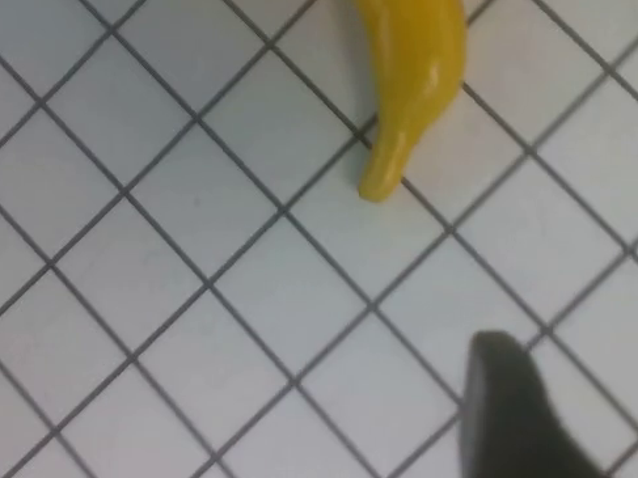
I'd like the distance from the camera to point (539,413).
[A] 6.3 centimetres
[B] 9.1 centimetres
[B] 9.1 centimetres
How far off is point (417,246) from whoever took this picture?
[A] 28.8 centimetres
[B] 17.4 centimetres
[A] 28.8 centimetres
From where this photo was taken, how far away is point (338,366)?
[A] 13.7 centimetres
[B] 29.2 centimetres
[B] 29.2 centimetres
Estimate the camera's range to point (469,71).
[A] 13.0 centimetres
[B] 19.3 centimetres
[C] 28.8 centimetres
[C] 28.8 centimetres
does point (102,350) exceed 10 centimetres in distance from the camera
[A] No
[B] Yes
[B] Yes
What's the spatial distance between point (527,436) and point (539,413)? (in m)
0.006 metres
